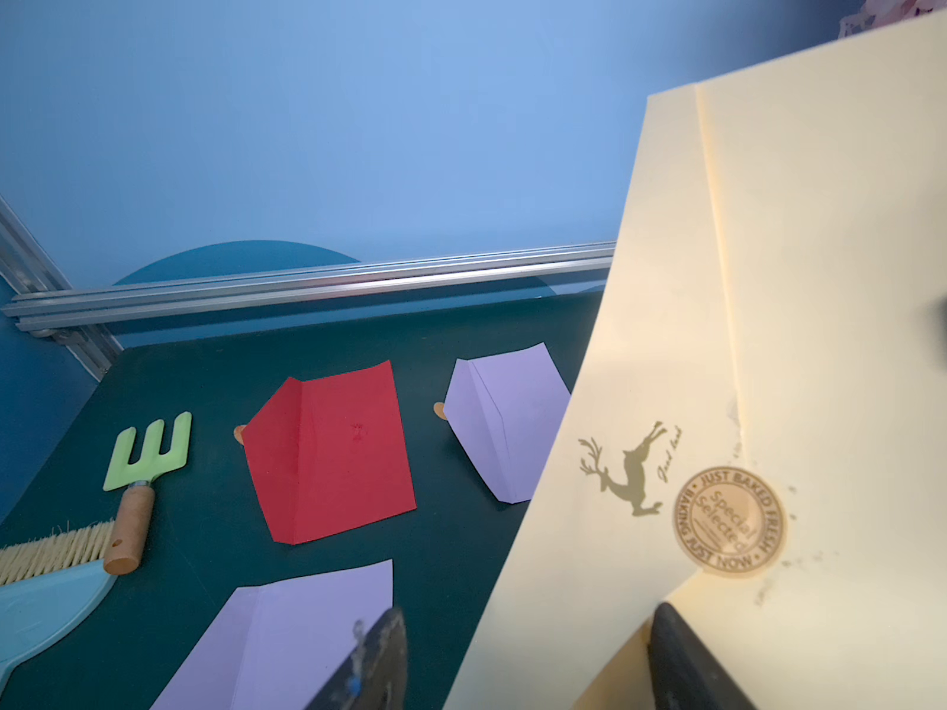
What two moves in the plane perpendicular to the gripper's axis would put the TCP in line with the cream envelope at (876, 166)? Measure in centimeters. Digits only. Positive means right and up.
[+10.2, +9.0]
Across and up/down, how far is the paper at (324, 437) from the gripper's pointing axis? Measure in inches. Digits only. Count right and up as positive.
[-8.7, -6.0]
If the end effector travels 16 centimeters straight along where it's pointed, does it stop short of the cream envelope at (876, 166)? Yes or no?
No
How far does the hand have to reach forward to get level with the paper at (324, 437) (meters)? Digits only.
0.301
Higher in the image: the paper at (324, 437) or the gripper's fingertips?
The paper at (324, 437)
